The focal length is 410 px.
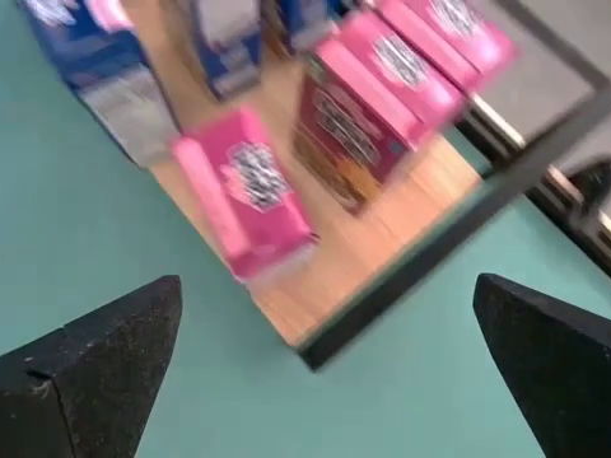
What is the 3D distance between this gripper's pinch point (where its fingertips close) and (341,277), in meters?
0.203

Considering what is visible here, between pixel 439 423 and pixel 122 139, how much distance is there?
1.033 feet

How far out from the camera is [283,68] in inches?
13.84

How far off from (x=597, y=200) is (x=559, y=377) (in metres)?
0.340

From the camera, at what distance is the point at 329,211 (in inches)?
12.74

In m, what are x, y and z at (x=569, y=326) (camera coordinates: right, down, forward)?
(0.048, 0.018, 0.076)

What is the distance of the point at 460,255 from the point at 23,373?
35.0cm

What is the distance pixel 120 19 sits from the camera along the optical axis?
20.5 cm

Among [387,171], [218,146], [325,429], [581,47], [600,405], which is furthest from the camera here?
[581,47]

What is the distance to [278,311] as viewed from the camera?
0.986ft

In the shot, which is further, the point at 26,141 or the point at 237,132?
the point at 26,141

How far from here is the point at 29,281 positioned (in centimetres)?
33.1

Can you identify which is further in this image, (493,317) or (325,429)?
(325,429)

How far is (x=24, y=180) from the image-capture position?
350 mm

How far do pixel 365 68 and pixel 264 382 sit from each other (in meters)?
0.243

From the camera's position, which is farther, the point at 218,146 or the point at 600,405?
the point at 218,146

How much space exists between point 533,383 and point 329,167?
0.217 meters

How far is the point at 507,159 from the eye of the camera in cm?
36.9

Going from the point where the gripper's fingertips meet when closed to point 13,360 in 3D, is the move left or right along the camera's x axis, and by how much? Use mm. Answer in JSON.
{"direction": "left", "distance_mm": 56}

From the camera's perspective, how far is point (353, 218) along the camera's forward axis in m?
0.323

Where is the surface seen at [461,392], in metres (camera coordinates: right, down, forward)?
(0.126, 0.132, 0.336)

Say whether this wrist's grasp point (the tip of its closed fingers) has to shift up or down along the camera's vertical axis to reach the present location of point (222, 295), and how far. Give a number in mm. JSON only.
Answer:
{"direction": "down", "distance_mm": 36}

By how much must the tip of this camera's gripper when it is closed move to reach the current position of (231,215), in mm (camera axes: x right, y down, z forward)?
(-42, -25, 72)

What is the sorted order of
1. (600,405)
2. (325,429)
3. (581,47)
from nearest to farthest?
(600,405)
(325,429)
(581,47)

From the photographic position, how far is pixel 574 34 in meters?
1.397

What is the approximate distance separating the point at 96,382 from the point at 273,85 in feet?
1.026

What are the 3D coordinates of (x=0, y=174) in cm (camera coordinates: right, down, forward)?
(-25.8, -4.6, 34.9)
